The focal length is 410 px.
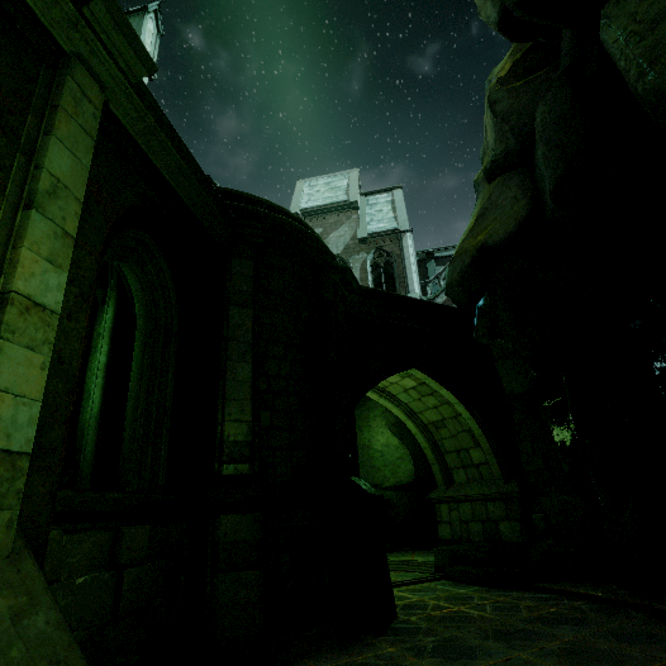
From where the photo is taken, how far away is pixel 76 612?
3.66 meters

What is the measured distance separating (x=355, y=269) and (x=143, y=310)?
24.3 metres

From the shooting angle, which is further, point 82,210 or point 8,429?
point 82,210

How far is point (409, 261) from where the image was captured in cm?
2874

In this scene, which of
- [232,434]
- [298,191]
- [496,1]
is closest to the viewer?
[232,434]

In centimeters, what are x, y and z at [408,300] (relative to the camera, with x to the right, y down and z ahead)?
(254, -104, 1366)

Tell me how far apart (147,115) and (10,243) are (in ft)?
9.25

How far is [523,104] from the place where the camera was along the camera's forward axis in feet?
36.4

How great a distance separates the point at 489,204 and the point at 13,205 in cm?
1177

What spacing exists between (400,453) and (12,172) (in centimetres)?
1409

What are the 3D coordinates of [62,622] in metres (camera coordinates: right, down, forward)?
(-1.95, 2.09, 2.81)

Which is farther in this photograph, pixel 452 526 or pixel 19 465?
pixel 452 526

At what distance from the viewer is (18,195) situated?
3.68 metres

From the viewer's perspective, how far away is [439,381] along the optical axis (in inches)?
499

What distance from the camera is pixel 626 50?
6.08 metres

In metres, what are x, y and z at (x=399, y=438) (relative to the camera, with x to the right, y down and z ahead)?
(2.51, 4.01, 14.99)

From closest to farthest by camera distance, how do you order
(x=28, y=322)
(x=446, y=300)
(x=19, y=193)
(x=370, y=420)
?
(x=28, y=322)
(x=19, y=193)
(x=370, y=420)
(x=446, y=300)

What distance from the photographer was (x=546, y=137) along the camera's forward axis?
28.7 feet

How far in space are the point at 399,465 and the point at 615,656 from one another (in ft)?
34.4

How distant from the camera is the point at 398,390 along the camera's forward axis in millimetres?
14449

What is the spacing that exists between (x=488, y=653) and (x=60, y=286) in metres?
6.78

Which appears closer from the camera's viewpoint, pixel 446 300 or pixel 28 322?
pixel 28 322

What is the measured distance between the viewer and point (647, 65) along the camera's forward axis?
5662 millimetres
